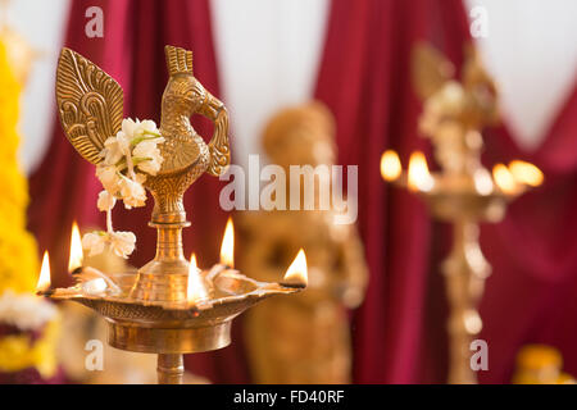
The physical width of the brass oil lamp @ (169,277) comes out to 6.4 inches.
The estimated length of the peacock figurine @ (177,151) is 6.7 inches.
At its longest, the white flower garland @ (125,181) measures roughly 3.4 inches.
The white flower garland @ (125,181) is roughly 1.3 inches across.
